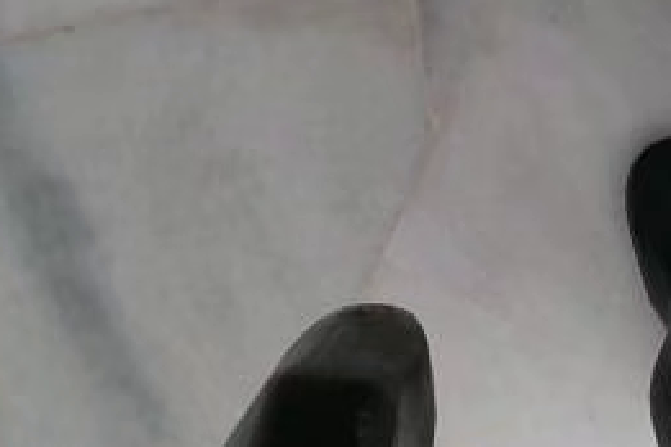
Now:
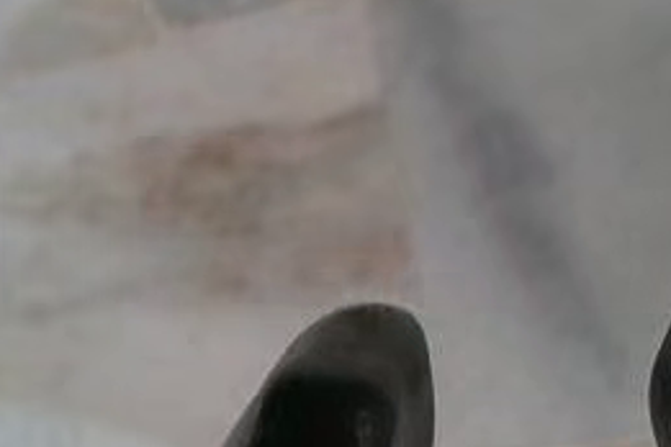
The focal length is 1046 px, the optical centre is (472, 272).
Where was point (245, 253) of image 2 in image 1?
out of view
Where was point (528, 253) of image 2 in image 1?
[74, 309]
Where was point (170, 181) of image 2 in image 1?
out of view
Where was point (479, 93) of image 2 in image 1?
[26, 156]
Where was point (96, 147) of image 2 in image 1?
out of view
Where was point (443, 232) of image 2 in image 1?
out of view
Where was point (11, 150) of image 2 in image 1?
out of view
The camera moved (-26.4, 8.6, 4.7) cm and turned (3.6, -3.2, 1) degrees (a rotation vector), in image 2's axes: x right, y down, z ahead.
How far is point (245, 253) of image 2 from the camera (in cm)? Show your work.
Same point in image 1: out of view, so can't triangulate
Depth by eye: about 70.8 cm
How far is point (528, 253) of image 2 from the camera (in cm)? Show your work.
Same point in image 1: (74, 309)
Lens distortion: small
Without the rotation = (74, 309) rotated by (-3.6, 3.2, -1) degrees = (139, 380)
Disparity in x = 139 - 528 = -389 px
Pixels from centre = 139 - 472 = -333 px
Depth = (focal length * move right - pixels from centre * move ahead) / disparity = (1046 * (-26.4) - (-333) * 4.7) / (-389) = (-27614.4 - (-1565.1)) / (-389) = -26049.3 / (-389) = 67.0 cm
